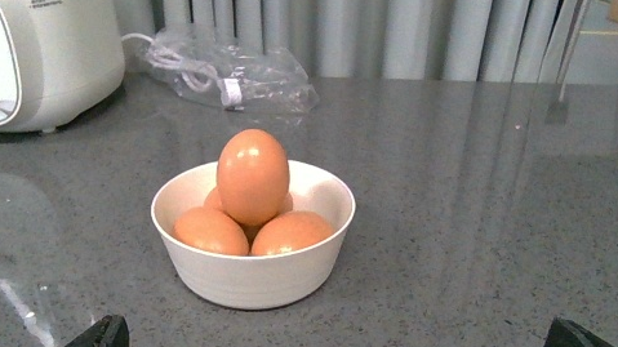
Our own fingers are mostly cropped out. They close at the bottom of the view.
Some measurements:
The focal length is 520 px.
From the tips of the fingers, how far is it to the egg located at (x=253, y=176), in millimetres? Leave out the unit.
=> 191
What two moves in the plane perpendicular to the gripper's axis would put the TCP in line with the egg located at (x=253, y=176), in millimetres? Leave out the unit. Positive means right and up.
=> (-27, -53)
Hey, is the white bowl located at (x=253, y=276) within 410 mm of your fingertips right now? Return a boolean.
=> true
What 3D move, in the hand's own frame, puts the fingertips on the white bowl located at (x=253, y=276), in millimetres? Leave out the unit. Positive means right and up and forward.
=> (-25, -92, 142)
